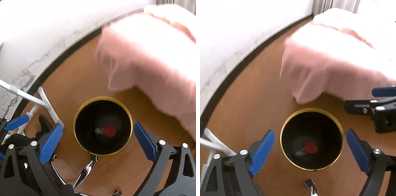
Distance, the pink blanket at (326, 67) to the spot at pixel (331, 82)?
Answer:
Around 8.7 centimeters, point to point.
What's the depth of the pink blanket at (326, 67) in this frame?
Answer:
Somewhere near 34.3 centimeters.
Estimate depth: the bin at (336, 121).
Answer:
39.9 centimeters from the camera.
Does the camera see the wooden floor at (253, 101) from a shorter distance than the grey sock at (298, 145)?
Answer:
No.
